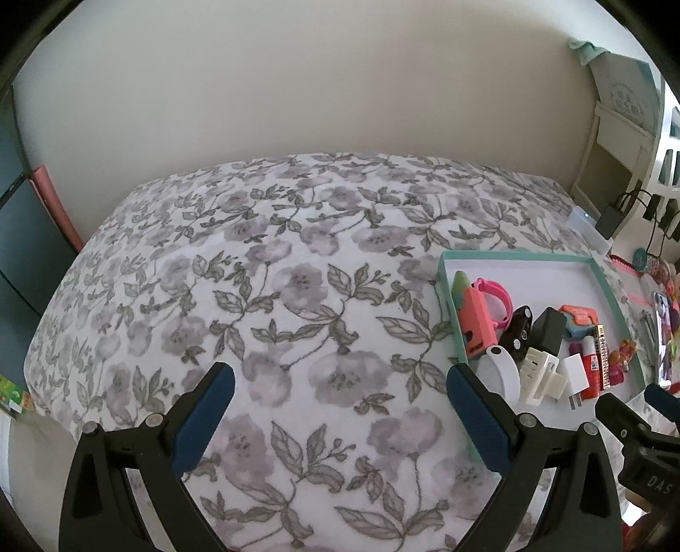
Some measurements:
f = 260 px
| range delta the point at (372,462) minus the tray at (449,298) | -0.064 m |
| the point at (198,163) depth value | 0.606 m |
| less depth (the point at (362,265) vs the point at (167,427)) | the point at (167,427) |
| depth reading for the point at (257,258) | 0.348 m |
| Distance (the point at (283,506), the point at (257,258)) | 0.301 m |
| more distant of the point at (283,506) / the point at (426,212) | the point at (426,212) |
